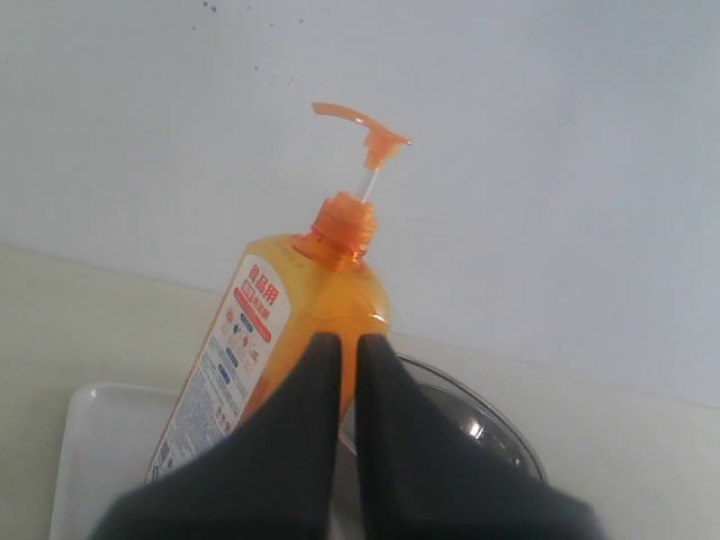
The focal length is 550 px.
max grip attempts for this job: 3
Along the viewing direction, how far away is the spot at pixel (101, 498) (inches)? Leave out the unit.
14.6
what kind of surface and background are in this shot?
a plain pale surface with a plain light grey wall behind it.
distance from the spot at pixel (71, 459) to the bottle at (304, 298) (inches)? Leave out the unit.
8.8
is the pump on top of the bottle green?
no, the pump is orange.
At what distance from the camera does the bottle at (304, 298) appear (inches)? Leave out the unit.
11.9
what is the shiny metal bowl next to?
the orange pump bottle
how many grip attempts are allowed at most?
up to 3 grip attempts are allowed.
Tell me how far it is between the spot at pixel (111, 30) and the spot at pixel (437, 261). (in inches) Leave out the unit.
19.2
